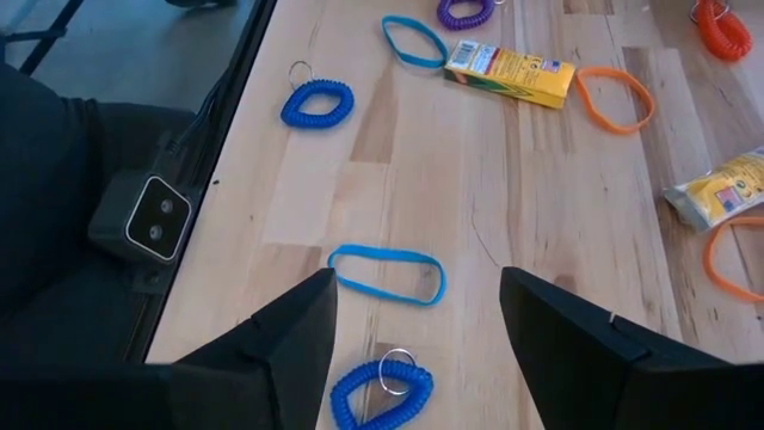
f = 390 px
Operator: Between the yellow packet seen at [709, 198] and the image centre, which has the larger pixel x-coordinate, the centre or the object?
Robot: the object
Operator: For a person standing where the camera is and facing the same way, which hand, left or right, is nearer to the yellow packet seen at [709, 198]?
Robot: right
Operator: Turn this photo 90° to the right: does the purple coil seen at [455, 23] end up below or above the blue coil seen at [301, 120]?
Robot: below
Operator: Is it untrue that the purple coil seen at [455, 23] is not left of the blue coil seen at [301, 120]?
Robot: no
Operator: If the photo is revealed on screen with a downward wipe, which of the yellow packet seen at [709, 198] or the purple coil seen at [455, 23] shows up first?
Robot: the purple coil
